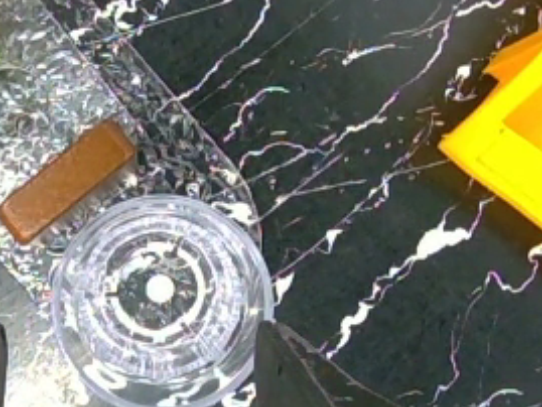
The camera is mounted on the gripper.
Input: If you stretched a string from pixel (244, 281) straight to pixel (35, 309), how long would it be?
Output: about 13.2 cm
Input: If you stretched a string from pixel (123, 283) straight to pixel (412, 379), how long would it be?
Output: about 17.7 cm
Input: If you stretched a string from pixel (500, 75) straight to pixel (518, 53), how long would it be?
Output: about 2.4 cm
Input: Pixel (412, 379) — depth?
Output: about 40.4 cm
